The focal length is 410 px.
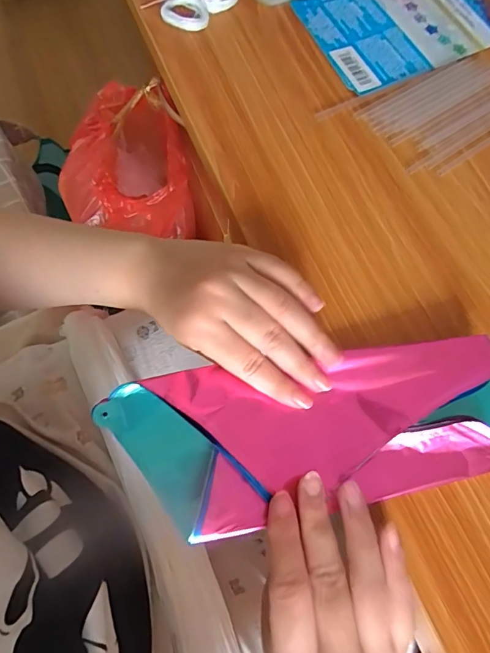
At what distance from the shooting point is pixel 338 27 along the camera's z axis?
0.37 m

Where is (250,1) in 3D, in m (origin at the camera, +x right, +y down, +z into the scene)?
(0.005, -0.305, 0.374)

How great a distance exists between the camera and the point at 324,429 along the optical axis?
0.26 meters

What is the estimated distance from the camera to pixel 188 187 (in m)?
0.52

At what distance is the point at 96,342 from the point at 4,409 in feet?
0.39

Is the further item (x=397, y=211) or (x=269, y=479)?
(x=397, y=211)

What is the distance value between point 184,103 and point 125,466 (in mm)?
354

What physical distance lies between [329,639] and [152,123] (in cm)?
58.3

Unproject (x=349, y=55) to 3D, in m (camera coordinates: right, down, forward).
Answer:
(0.093, -0.242, 0.356)

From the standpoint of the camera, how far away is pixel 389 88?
34.5cm

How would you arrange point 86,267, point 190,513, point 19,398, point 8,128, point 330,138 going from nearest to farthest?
1. point 190,513
2. point 86,267
3. point 330,138
4. point 19,398
5. point 8,128

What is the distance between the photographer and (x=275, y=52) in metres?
0.36

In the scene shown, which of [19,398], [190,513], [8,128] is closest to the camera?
[190,513]

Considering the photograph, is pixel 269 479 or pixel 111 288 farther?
pixel 111 288

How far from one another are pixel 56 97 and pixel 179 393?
5.661 ft

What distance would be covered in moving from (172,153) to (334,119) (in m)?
0.24

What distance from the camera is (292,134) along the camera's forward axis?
0.33m

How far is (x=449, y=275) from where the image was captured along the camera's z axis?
0.30 metres

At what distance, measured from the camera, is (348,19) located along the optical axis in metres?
0.37

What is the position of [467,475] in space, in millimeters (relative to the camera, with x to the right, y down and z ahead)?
(132, 88, 246)

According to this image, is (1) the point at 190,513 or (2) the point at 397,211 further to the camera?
(2) the point at 397,211

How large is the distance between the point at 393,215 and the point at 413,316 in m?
0.08

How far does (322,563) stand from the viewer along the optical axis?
0.709ft
